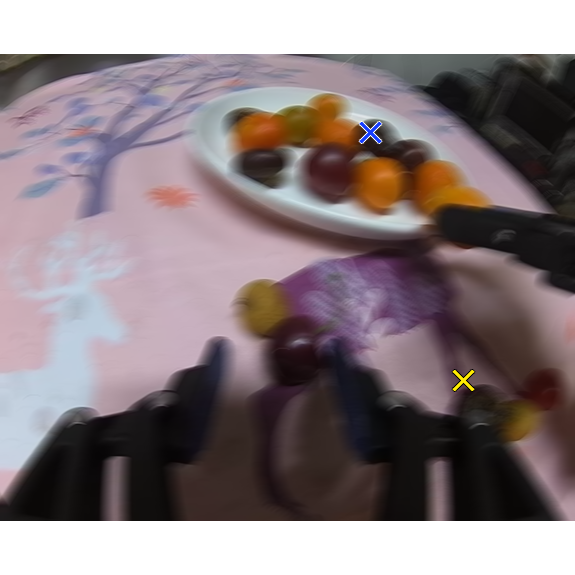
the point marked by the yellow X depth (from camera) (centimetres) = 14
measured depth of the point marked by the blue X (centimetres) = 19
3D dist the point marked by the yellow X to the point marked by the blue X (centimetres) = 19
